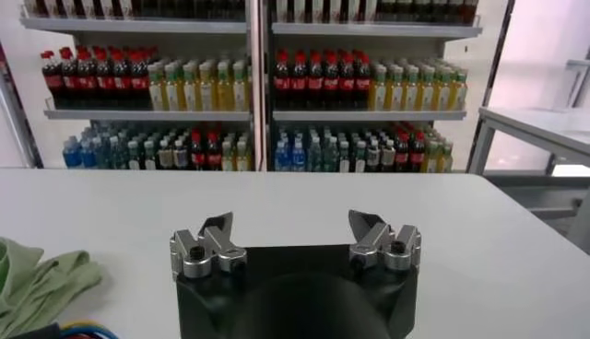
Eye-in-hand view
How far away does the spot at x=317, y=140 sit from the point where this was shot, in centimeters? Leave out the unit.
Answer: 141.5
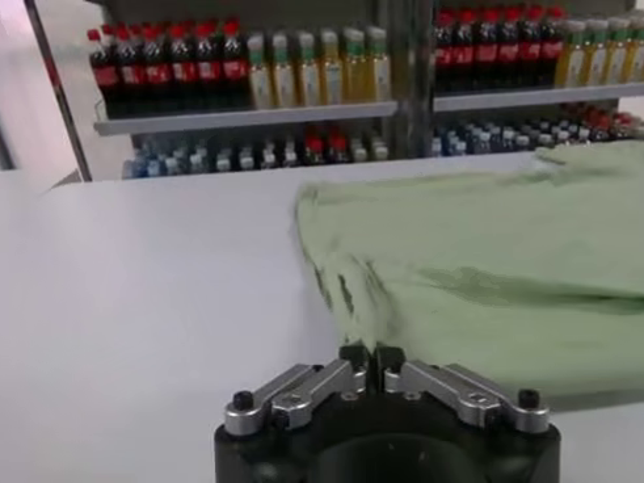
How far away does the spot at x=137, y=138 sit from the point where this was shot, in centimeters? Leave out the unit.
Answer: 163.4
